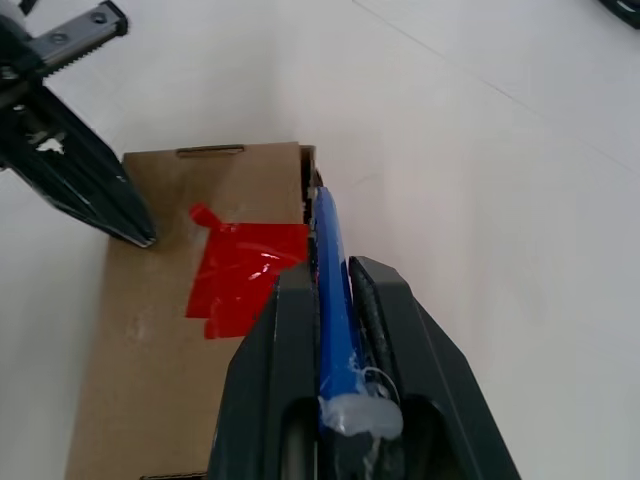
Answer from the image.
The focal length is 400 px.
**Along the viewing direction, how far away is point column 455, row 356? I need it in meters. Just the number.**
0.065

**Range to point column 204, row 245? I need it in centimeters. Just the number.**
16.5

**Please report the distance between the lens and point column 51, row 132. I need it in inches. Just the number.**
6.0

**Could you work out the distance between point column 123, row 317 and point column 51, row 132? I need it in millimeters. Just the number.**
78

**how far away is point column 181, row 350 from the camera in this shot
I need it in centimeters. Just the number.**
14.9

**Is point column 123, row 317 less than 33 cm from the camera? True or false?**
True

